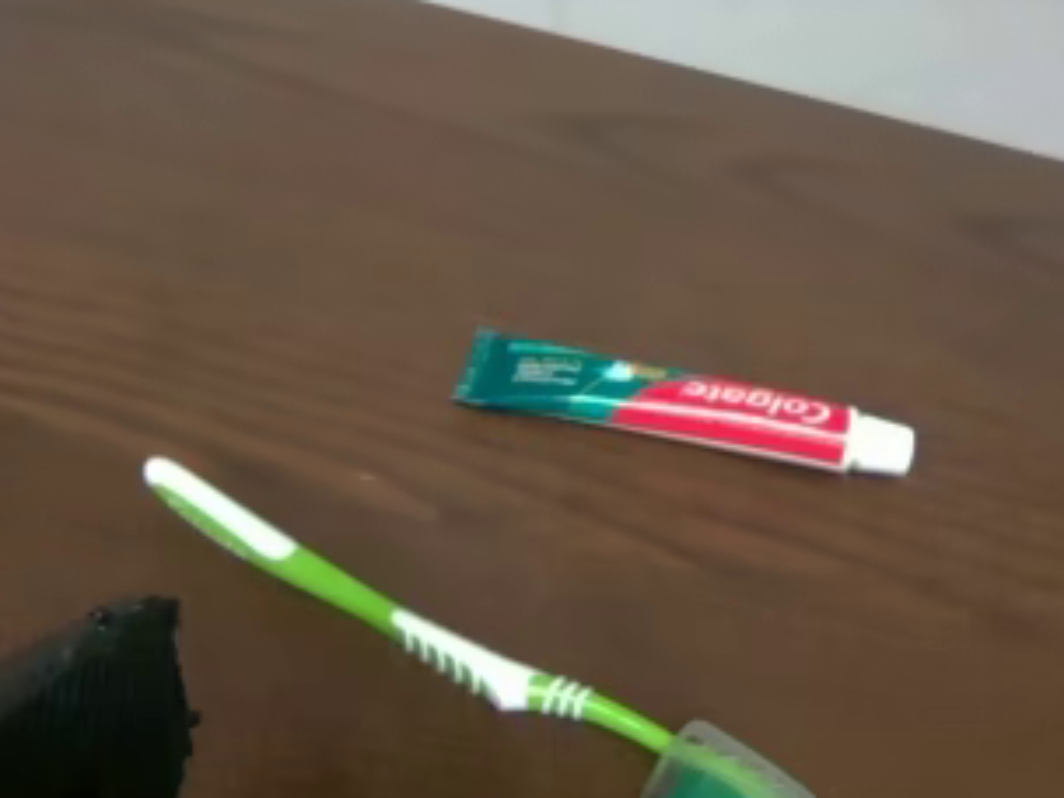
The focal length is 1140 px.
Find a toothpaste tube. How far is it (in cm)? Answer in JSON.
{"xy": [544, 379], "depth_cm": 36.2}
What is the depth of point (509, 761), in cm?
26.3
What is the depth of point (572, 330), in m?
0.405
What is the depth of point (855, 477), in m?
0.376
